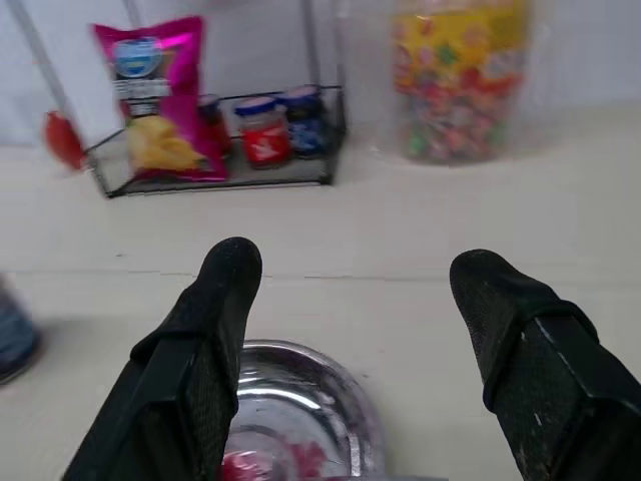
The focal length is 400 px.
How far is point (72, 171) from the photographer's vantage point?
60.5 cm

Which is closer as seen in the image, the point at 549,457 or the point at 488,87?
the point at 549,457

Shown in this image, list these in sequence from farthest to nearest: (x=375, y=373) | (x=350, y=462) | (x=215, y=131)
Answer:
1. (x=215, y=131)
2. (x=375, y=373)
3. (x=350, y=462)

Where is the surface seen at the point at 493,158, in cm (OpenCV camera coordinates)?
(19.6, -9.1, 43.3)

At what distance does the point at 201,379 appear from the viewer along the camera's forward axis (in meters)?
0.065

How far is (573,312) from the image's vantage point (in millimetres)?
68

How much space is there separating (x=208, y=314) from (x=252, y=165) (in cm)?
45.3

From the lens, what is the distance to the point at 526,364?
0.227ft

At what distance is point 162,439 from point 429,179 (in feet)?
1.304

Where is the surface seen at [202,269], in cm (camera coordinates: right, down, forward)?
(-2.6, 0.6, 9.1)

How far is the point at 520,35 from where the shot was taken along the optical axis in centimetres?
37.5

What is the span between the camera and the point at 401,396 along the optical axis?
199 millimetres

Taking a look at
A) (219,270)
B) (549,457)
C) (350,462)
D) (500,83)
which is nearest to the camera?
(549,457)

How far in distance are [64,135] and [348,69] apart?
422mm

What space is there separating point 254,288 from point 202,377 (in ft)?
0.125

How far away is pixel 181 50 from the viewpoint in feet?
1.404

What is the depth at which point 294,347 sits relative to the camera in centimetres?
21.3

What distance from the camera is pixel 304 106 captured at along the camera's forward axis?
0.474m

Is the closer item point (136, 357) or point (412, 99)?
point (136, 357)

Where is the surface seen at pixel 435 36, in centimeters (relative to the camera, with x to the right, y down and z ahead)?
(11.6, -19.9, 38.0)

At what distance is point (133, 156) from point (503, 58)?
429 millimetres

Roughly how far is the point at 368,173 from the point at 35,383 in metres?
0.356

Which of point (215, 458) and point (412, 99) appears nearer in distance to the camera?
point (215, 458)
